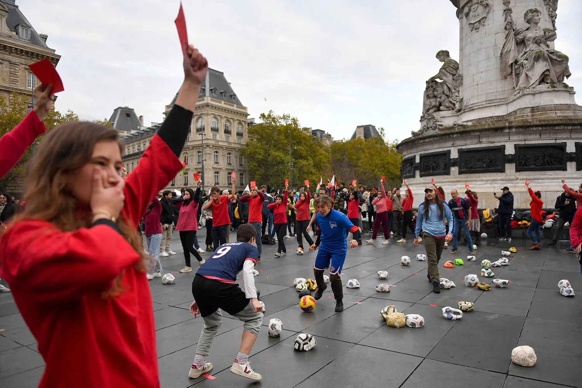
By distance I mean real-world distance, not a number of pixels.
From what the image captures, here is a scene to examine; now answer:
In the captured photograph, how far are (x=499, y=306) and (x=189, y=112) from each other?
607 cm

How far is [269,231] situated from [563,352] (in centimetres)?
1254

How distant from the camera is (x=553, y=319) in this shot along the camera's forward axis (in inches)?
213

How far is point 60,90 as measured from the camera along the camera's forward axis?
210 centimetres

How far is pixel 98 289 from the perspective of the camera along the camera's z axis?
128cm

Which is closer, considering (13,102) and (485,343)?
(485,343)

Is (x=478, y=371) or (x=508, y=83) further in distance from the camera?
(x=508, y=83)

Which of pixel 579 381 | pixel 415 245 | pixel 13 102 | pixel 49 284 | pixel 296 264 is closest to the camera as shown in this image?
pixel 49 284

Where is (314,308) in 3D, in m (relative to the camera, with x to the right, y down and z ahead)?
(0.36, 1.80, 6.13)

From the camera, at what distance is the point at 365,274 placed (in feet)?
28.7

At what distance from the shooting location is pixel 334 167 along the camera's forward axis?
67.9 meters

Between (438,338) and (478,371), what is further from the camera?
(438,338)

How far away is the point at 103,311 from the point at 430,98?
67.7ft

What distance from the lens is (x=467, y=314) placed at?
5.73 m

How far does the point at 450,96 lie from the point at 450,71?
1284 mm

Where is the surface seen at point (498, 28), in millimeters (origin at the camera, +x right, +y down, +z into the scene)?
(9342, -7455, 17641)

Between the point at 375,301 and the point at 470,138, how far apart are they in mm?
12547

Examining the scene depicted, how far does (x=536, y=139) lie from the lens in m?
15.6

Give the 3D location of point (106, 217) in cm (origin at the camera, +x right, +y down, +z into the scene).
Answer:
(-58, 7, 123)

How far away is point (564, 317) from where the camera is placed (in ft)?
18.0

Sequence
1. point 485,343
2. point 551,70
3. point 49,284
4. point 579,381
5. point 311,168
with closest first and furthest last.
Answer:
point 49,284 < point 579,381 < point 485,343 < point 551,70 < point 311,168

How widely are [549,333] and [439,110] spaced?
16.3m

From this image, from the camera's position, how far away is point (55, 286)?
1.13m
